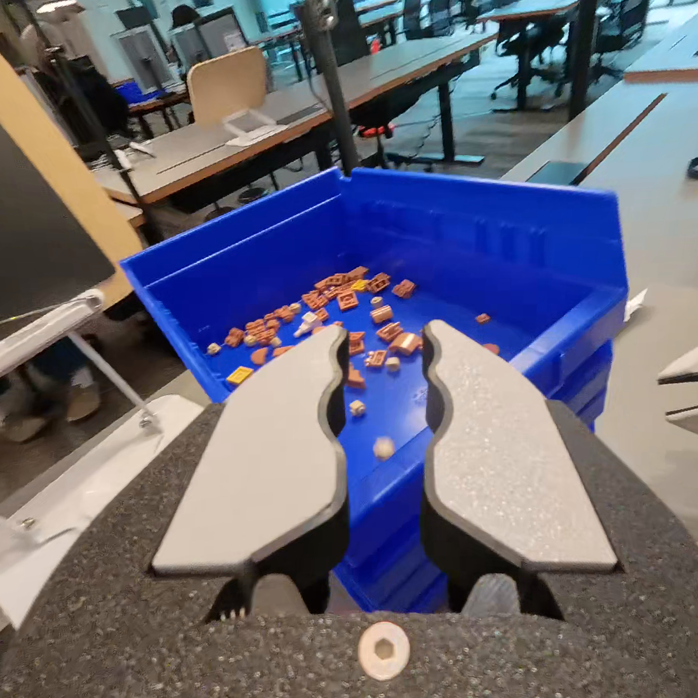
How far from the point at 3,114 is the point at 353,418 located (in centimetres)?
36.8

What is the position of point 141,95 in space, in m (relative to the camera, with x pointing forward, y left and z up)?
(3.771, 1.671, 2.097)

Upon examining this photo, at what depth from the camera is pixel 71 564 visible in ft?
0.218

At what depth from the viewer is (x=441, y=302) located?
360 millimetres

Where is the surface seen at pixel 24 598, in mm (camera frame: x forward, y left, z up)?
(376, 264, -206)

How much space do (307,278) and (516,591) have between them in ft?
1.304

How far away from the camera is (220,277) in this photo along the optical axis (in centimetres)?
39.2

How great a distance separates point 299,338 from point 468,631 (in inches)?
13.31

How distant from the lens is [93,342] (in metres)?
2.290

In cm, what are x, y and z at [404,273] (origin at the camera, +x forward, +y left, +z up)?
(39.4, -5.5, 7.0)

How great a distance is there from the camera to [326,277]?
43.9cm

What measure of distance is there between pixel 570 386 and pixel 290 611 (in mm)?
236

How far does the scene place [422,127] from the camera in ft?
12.436

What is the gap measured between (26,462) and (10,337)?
175.3cm

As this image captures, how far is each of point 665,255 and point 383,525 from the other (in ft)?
2.317

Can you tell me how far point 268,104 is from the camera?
222.8 centimetres

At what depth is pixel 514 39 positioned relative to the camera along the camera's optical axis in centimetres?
385.9

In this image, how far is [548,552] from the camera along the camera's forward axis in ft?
0.199
